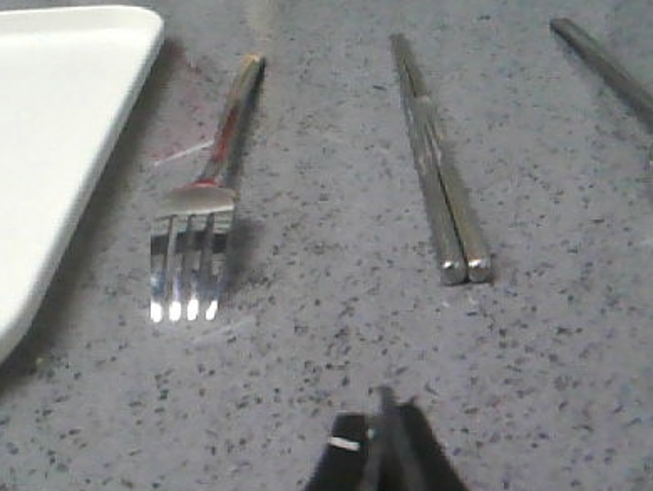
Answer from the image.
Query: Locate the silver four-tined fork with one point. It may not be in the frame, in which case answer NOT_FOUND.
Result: (205, 195)
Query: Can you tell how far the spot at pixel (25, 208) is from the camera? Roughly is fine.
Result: The depth is 279 millimetres.
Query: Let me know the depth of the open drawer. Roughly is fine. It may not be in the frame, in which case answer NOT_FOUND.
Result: NOT_FOUND
